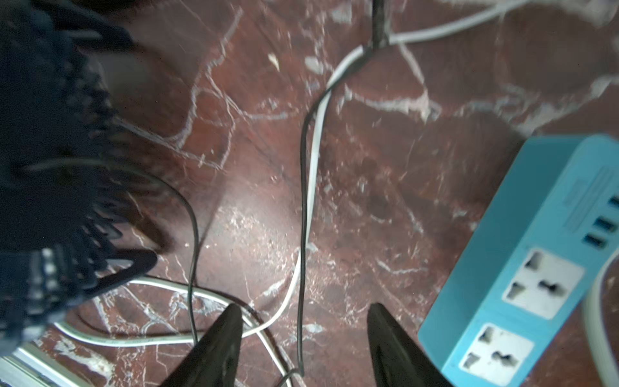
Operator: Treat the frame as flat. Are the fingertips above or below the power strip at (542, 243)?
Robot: In the frame, the fingertips are below the power strip at (542, 243).
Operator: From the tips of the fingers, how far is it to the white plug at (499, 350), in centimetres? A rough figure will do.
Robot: About 13 centimetres straight-line.
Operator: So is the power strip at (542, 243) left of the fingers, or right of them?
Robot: Pretty sure it's right.
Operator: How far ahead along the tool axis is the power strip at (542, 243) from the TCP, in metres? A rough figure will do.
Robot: It's 0.03 metres.
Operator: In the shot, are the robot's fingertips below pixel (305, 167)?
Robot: Yes.
